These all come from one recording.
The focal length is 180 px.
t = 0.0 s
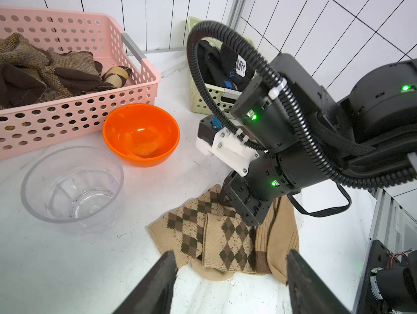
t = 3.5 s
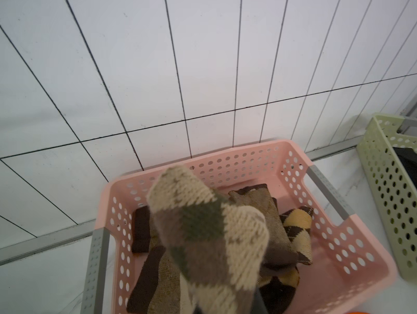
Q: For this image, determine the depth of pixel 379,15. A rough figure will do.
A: approx. 23 cm
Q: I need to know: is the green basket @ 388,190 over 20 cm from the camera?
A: yes
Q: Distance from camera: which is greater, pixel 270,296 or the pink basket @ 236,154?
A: the pink basket @ 236,154
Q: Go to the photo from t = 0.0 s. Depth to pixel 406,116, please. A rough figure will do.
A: approx. 9 cm
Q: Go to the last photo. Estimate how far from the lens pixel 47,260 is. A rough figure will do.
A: approx. 26 cm
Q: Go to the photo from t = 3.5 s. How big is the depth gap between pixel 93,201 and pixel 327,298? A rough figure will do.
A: approx. 10 cm
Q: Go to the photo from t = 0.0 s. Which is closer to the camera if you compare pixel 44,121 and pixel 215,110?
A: pixel 215,110
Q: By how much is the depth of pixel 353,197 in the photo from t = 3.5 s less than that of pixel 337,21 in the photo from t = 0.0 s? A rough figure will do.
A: 14 cm
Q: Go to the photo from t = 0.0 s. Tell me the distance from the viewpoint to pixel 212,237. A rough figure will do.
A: approx. 28 cm
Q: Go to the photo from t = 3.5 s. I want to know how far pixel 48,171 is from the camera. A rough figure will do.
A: approx. 24 cm
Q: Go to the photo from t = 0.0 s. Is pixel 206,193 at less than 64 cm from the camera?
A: yes
